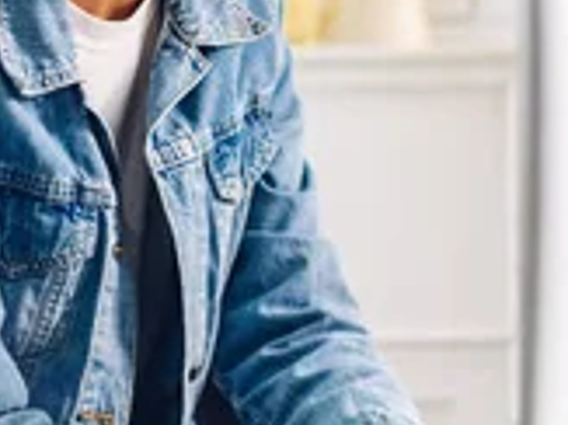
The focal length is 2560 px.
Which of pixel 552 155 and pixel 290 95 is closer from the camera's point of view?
pixel 552 155

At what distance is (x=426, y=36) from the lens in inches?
152

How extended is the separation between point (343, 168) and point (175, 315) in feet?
5.99

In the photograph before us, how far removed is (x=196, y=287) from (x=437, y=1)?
2082 mm

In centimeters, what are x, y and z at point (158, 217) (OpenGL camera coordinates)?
(-9, 0, -189)

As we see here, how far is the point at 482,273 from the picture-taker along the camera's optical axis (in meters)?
3.77

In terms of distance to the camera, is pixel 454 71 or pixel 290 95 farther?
pixel 454 71

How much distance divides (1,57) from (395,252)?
200cm

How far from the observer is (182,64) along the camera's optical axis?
1897 mm

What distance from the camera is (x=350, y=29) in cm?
372

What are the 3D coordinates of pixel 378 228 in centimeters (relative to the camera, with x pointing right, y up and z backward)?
(14, -2, -374)

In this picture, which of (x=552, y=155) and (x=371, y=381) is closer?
(x=552, y=155)

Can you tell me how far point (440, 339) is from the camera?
3.74 meters

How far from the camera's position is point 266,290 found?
1968 mm

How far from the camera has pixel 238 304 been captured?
1.97 metres

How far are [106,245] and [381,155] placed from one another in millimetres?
1901

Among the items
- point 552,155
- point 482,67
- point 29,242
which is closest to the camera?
point 552,155

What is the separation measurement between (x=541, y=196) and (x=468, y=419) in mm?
2588

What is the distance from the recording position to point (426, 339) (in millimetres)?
3736

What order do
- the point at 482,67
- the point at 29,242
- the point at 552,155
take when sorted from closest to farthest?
1. the point at 552,155
2. the point at 29,242
3. the point at 482,67

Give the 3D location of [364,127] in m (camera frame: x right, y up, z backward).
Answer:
(0.11, 0.12, -3.70)

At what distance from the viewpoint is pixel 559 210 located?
46.2 inches

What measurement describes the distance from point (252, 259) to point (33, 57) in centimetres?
27
